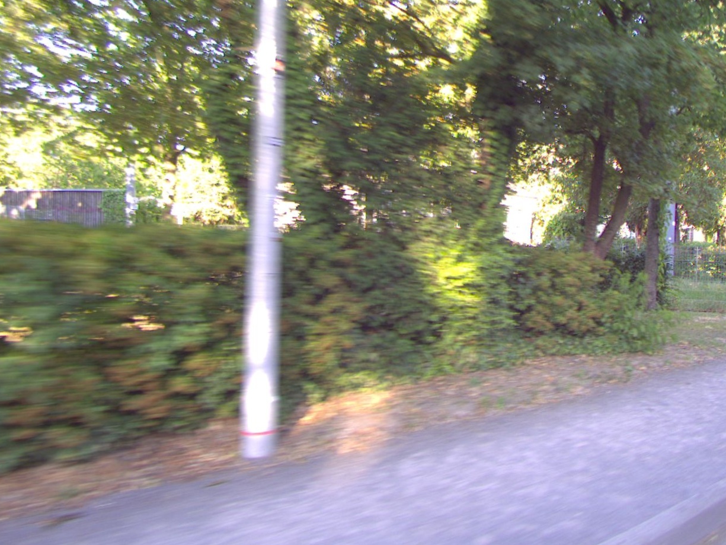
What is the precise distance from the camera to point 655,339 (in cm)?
681

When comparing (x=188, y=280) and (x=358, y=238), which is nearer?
(x=188, y=280)

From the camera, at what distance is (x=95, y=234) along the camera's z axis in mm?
3409

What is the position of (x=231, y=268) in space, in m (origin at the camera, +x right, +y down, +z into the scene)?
(-0.85, -0.03, 3.99)

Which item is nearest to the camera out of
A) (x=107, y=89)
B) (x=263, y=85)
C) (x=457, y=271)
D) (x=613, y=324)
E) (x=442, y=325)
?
(x=263, y=85)

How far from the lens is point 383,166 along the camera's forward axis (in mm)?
4735

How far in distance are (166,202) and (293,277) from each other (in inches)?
45.7

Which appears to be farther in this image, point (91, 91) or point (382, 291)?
point (91, 91)

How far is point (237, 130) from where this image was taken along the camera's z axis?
5.33 m

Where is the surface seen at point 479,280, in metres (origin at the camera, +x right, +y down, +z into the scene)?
(1.09, 0.08, 5.43)

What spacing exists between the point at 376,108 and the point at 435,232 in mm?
1239

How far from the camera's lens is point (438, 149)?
5.24 m

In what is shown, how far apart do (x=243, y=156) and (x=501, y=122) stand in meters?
2.49

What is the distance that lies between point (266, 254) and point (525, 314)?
10.6ft

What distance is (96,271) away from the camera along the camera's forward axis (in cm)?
339

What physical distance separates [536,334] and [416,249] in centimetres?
218

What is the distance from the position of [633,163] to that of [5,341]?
6217 millimetres

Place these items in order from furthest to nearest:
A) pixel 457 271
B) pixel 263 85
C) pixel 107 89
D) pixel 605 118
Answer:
pixel 107 89 > pixel 605 118 > pixel 457 271 > pixel 263 85

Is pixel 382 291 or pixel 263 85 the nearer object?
pixel 263 85

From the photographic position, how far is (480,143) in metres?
6.01

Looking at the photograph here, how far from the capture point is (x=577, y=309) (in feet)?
20.8

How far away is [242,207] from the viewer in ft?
16.7

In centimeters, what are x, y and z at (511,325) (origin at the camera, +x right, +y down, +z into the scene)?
(170, 59, 663)
